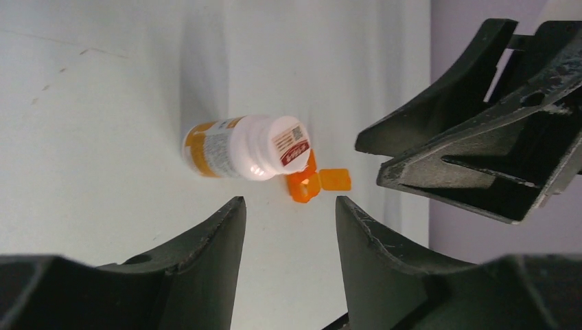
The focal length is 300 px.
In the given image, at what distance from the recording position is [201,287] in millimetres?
77

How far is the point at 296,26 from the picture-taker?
1.204 feet

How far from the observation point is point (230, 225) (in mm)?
109

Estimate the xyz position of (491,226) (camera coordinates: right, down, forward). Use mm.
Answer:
(486, 150, 718)

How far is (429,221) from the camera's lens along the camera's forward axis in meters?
0.82

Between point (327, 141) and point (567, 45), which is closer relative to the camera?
point (567, 45)

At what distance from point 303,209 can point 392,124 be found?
208mm

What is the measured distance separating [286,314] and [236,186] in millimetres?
177

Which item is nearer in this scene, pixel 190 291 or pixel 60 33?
pixel 190 291

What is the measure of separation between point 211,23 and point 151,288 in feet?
0.92

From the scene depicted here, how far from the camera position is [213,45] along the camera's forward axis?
0.914 feet

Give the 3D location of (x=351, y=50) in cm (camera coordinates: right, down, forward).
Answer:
(9.2, -18.1, 46.5)

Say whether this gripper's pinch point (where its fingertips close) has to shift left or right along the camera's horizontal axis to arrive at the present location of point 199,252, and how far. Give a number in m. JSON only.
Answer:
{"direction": "left", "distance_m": 0.024}

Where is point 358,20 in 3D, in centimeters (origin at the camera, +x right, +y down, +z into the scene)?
(10.7, -23.7, 48.1)

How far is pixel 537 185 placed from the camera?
0.15m

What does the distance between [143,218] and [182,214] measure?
0.108ft

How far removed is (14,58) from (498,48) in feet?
0.96

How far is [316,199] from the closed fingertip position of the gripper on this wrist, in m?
0.26

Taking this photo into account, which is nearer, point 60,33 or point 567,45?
point 567,45

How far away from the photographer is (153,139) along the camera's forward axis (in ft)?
0.78

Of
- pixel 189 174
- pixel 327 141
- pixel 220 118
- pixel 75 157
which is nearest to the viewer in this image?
pixel 75 157

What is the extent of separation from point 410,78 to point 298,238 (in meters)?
0.47

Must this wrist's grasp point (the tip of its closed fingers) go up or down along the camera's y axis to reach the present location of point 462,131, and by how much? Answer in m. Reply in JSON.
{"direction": "up", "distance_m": 0.036}

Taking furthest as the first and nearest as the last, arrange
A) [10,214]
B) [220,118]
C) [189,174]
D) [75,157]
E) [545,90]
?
[220,118] → [189,174] → [75,157] → [10,214] → [545,90]

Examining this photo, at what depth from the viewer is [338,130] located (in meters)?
0.44

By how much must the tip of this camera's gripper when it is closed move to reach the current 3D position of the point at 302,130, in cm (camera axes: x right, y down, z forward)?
(0.8, -4.4, 6.0)

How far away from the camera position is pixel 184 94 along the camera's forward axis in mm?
257
